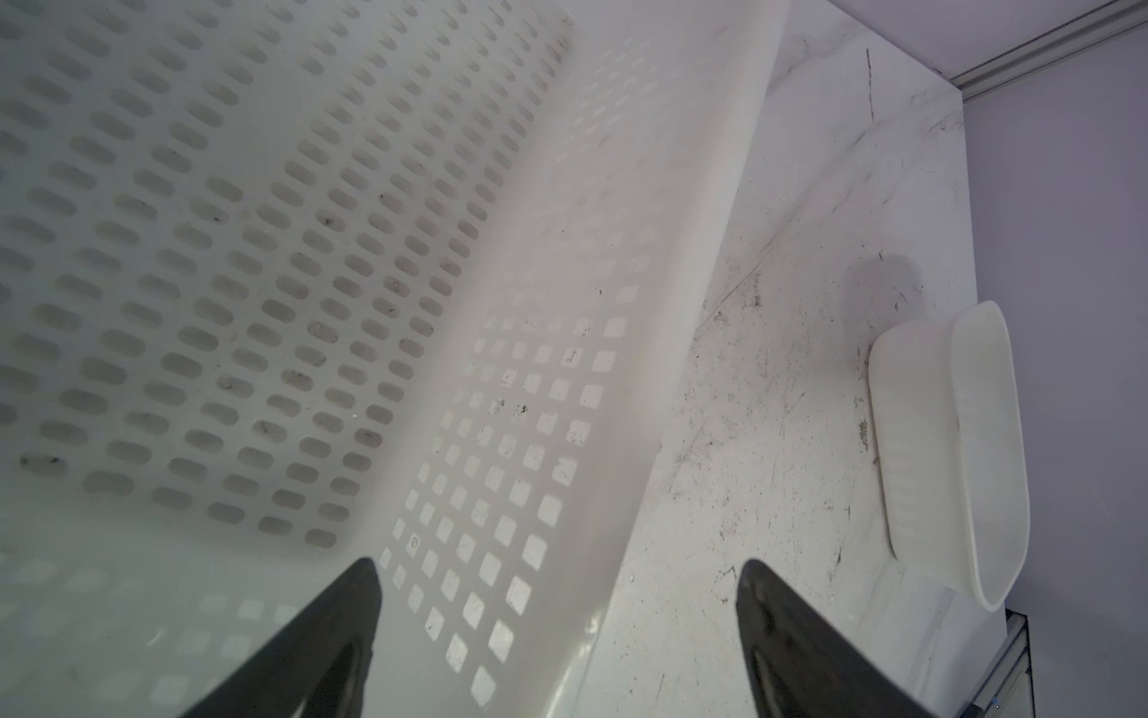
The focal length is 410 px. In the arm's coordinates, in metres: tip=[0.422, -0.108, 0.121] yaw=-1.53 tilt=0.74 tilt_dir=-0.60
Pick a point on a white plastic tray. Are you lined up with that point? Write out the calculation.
White plastic tray: at (360, 228)
Spot straight below the gripper: (560, 588)
Gap right in the picture: about -0.042 m
Gap up in the picture: about 0.108 m
Picture right, in the arm's axes = (cos(yaw), sin(yaw)) = (cos(-1.53), sin(-1.53)) = (0.041, -0.999)
Picture up, in the arm's axes = (-sin(yaw), cos(yaw)) = (0.999, 0.041)
Move = gap right * picture right + gap up * picture up = -0.042 * (0.041, -0.999) + 0.108 * (0.999, 0.041) = (0.106, 0.046) m
Goal = tip + move = (0.422, -0.108) + (0.106, 0.046) = (0.528, -0.062) m
Length of the move = sqrt(0.106^2 + 0.046^2) = 0.116 m
Lined up (within 0.02 m)? 0.116 >= 0.02, so no
